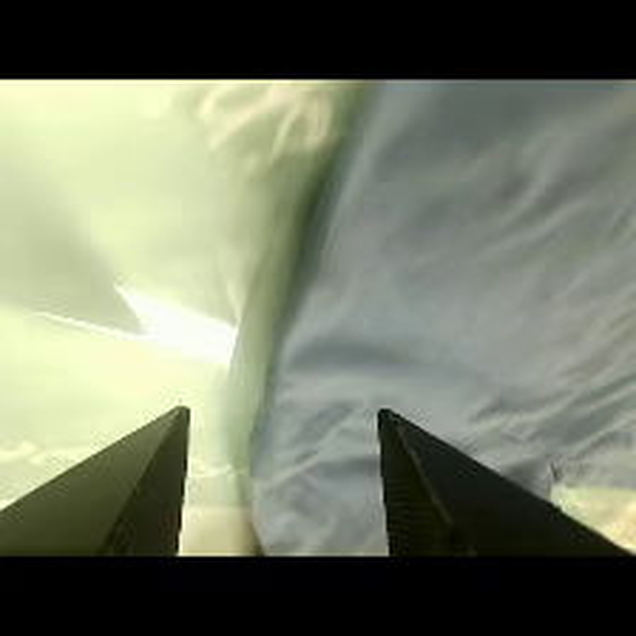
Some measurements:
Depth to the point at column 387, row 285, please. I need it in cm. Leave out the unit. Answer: 21.3
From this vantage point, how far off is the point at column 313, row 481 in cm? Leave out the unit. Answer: 27.2
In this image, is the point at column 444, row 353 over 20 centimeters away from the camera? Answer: yep
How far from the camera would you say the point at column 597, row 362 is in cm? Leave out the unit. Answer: 32.1
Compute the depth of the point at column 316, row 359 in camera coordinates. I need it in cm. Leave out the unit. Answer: 22.1
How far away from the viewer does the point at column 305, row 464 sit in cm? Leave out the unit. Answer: 26.0
